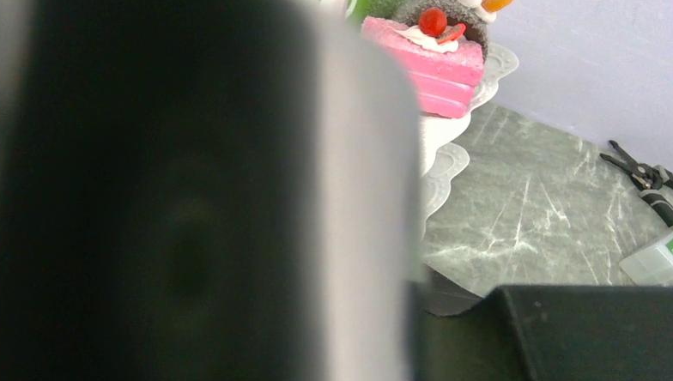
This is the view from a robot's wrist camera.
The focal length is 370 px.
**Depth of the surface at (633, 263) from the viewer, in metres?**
It's roughly 0.339m from the lens.

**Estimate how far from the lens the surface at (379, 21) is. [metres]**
Its depth is about 0.194m.

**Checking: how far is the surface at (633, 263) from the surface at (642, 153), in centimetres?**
Close to 19.9cm.

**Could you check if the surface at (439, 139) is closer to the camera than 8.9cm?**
no

